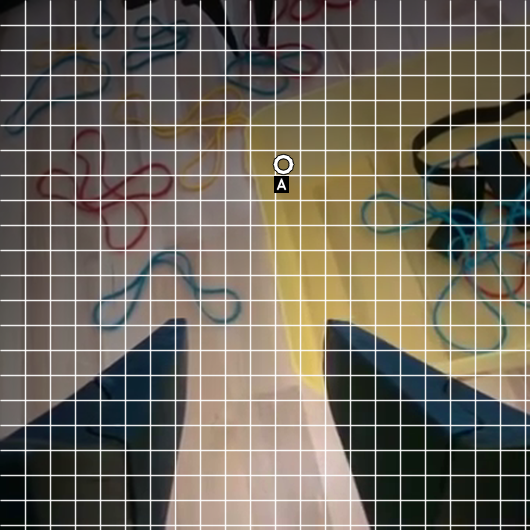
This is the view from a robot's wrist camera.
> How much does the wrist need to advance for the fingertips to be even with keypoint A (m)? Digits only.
0.252
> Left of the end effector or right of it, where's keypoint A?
right
